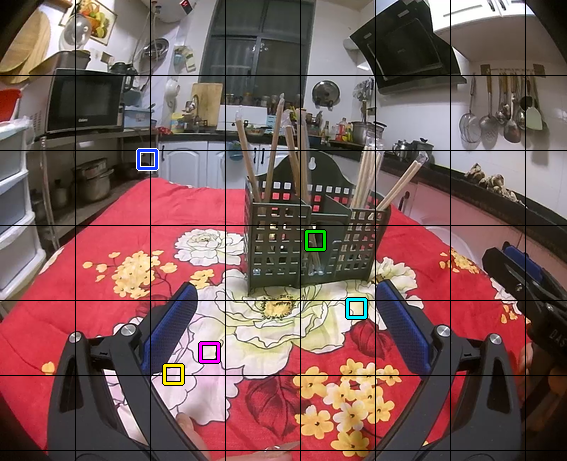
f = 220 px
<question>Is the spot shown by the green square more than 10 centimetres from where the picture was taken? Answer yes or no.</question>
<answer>Yes.</answer>
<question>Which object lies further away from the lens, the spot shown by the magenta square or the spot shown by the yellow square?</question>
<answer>The spot shown by the magenta square.</answer>
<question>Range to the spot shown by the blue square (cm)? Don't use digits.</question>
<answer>One hundred forty-seven centimetres.</answer>
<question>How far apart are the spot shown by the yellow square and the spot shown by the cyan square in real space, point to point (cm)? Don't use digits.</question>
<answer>Twenty centimetres.</answer>
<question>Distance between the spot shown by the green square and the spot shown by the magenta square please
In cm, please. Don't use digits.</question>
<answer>Seventeen centimetres.</answer>
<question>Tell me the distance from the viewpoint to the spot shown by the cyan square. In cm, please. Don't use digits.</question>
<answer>Twenty-three centimetres.</answer>
